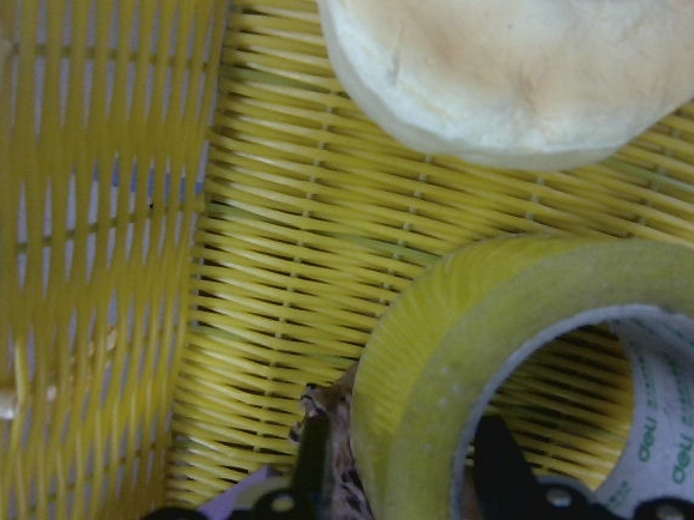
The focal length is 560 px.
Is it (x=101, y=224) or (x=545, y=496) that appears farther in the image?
(x=101, y=224)

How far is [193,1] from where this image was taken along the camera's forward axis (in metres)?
0.150

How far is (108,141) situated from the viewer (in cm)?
14.4

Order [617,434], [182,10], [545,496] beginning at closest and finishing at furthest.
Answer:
1. [545,496]
2. [182,10]
3. [617,434]

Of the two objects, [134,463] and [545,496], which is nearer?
[545,496]

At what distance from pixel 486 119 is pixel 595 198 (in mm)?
63

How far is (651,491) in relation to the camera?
0.529 ft

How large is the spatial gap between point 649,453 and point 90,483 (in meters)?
0.173

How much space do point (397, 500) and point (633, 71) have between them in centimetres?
11.0

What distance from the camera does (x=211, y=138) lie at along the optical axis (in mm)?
172

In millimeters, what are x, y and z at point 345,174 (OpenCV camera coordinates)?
(0, -27, 173)

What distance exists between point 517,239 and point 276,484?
90 mm

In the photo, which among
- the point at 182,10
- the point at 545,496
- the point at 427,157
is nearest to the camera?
the point at 545,496

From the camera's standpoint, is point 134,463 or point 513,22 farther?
point 134,463

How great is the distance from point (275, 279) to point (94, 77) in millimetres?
81

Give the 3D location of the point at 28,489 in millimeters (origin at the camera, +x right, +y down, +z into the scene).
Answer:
(-90, 65, 159)

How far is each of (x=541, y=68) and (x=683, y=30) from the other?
0.119ft

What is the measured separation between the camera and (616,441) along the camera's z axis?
0.629 feet

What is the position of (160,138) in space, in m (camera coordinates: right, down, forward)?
(-0.052, -0.034, 0.157)

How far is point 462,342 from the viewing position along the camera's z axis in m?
0.116

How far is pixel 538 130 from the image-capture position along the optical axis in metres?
0.126

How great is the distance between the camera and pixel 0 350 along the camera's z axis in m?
0.139

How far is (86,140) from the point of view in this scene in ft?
0.454
